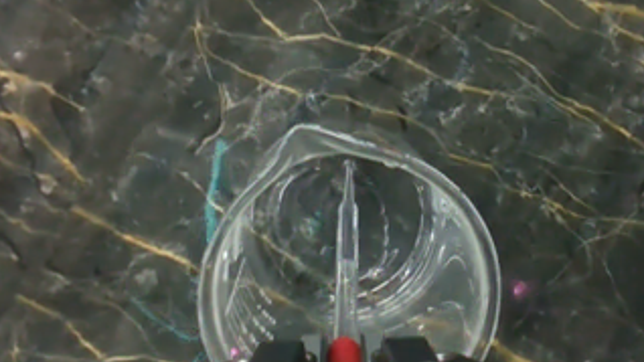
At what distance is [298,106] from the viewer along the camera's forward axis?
0.36 meters

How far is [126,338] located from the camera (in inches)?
14.81

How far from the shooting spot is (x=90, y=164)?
1.199 feet

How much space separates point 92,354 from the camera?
14.85 inches

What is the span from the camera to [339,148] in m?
0.36

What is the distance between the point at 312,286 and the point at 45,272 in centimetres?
10.6

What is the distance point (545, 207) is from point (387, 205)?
6.4 centimetres

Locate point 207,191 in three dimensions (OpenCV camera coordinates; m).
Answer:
(-0.045, 0.004, 0.367)

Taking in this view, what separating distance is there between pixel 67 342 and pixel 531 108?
0.679 feet

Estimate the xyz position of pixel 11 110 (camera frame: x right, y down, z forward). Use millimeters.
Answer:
(-121, -28, 362)

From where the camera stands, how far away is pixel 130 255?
1.218 ft

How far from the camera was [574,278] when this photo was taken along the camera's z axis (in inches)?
14.68

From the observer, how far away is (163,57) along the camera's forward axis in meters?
0.36

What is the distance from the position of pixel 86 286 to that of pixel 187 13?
0.380 feet

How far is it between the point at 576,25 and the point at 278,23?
118 millimetres

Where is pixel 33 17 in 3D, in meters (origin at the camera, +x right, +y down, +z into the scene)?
(-0.112, -0.064, 0.356)

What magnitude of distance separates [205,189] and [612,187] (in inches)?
6.44

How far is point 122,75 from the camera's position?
360 mm
